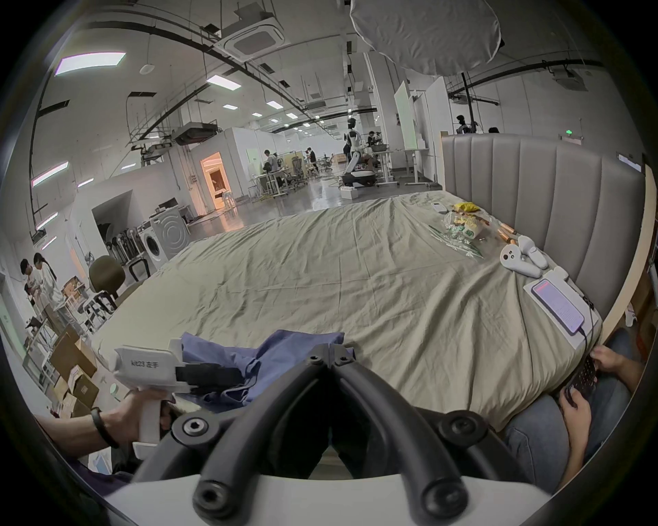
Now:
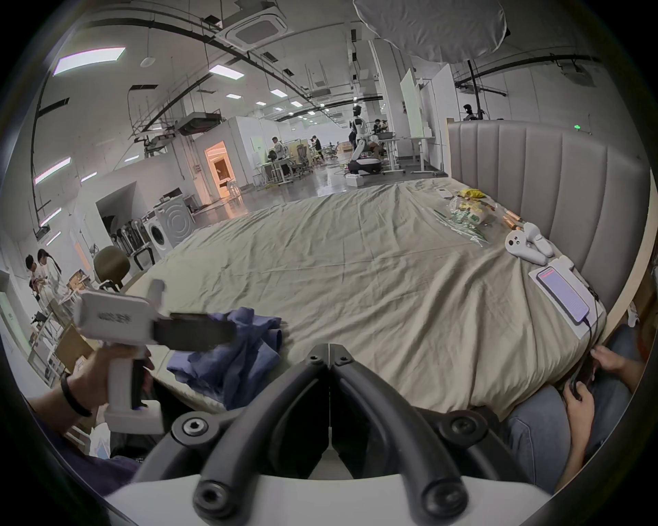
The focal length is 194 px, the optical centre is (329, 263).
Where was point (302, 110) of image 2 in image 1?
[297, 122]
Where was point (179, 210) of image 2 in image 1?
[174, 221]
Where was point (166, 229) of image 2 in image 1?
[161, 240]
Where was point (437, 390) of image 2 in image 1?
[435, 407]
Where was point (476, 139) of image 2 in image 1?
[470, 152]
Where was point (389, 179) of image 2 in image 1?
[384, 191]
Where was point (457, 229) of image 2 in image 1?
[452, 245]
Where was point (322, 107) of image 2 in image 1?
[317, 119]
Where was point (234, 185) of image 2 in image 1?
[229, 196]
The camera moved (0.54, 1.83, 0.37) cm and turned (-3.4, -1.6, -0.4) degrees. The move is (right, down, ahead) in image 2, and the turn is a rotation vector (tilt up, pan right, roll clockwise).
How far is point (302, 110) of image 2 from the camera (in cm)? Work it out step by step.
Match in image 1: (297, 122)
Lens distortion: too large to triangulate
Estimated depth ≈ 599.5 cm
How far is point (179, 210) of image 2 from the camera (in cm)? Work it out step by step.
Match in image 1: (174, 221)
Lens distortion: too large to triangulate
Estimated depth ≈ 227.0 cm
